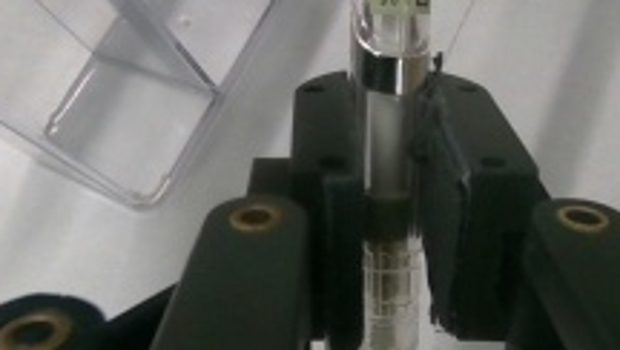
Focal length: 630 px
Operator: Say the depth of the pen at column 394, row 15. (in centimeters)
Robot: about 8.8 cm
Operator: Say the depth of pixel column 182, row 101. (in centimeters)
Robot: about 20.3 cm
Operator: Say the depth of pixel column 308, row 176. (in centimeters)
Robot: about 8.2 cm
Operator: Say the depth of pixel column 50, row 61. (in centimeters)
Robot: about 21.0 cm
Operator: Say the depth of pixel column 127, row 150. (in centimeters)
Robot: about 20.2 cm
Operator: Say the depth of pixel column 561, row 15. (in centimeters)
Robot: about 17.3 cm
